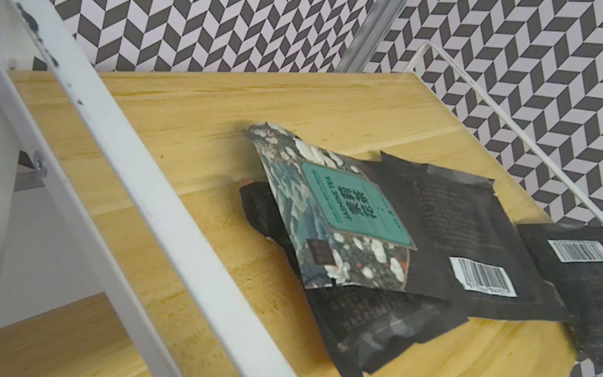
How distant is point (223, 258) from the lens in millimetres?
148

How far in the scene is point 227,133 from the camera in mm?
185

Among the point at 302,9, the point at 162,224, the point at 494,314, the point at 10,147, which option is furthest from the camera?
the point at 302,9

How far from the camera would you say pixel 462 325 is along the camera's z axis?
7.91 inches

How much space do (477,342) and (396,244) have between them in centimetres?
5.7

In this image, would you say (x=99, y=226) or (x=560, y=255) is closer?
(x=99, y=226)

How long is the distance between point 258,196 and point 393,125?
0.14 meters

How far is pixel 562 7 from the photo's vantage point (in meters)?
0.64

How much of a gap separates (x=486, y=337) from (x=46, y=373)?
232 millimetres

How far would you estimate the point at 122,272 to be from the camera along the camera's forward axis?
117 millimetres

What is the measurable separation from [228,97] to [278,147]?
0.125 ft

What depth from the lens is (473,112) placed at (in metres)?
0.74

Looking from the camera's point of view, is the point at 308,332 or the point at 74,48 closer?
the point at 74,48

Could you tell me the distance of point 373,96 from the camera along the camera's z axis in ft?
0.95

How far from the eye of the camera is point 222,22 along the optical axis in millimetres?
570

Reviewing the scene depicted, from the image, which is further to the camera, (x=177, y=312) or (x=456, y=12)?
(x=456, y=12)

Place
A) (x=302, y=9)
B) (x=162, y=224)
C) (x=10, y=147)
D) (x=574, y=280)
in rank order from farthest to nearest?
(x=302, y=9), (x=574, y=280), (x=10, y=147), (x=162, y=224)

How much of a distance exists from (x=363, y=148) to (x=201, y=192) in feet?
0.37

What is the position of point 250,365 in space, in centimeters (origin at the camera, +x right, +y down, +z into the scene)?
(-1.3, 4.1, 10.5)

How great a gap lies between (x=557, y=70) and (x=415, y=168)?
520mm

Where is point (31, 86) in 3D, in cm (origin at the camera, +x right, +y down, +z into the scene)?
(-8.3, -2.9, 13.1)

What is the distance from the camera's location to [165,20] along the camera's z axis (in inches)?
19.95

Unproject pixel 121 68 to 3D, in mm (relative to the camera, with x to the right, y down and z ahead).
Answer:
(-211, -130, 511)
